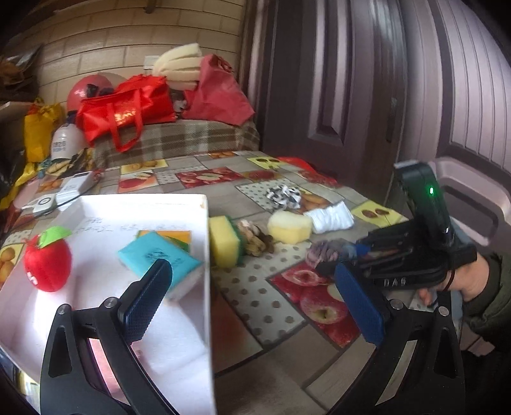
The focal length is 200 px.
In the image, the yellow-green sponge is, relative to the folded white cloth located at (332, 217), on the left.
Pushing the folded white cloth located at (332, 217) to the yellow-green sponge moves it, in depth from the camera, closer
